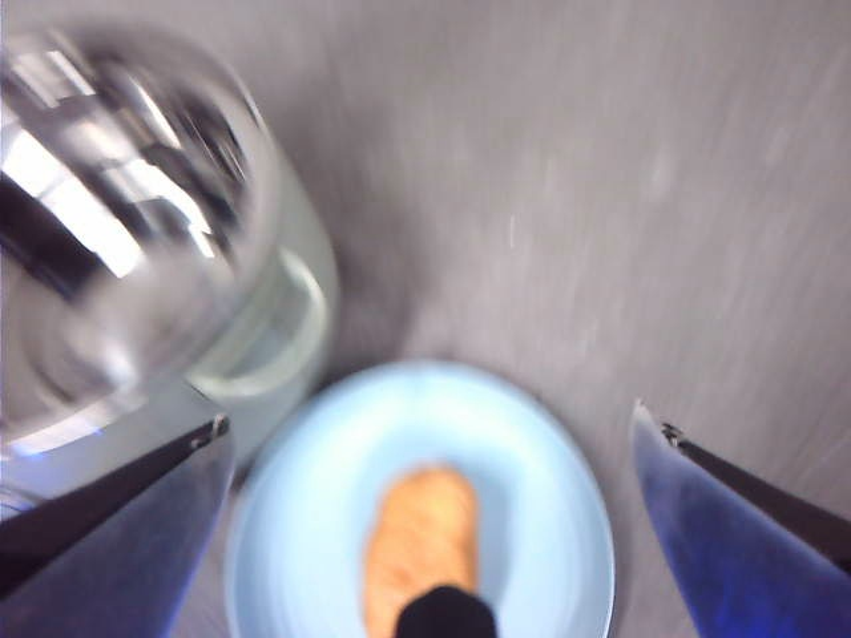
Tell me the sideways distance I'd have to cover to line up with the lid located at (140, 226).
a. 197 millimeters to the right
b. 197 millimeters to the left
b
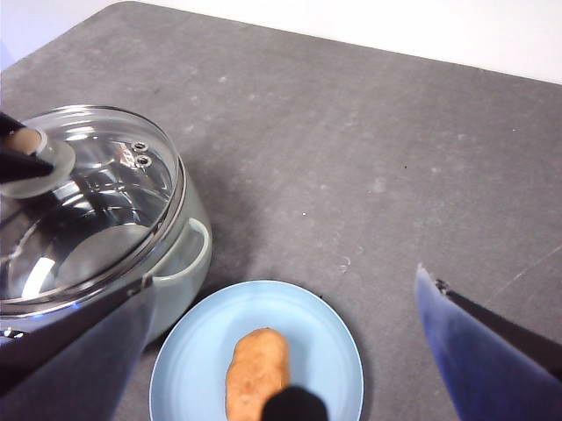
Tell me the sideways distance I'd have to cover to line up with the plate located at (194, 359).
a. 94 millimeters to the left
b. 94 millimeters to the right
a
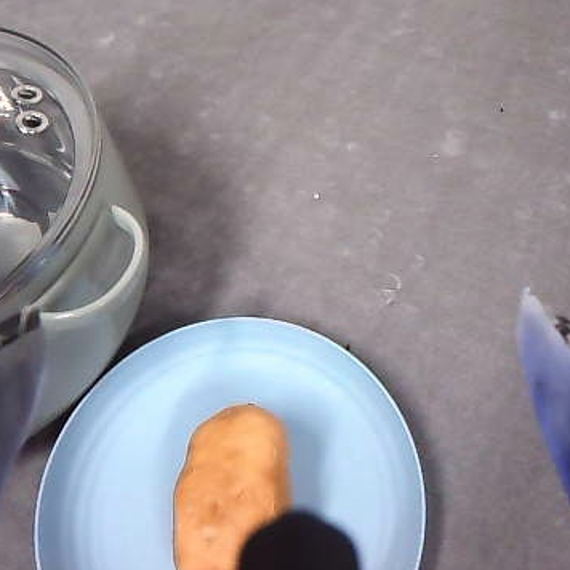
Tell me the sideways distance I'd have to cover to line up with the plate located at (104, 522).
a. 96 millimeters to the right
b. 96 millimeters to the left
b
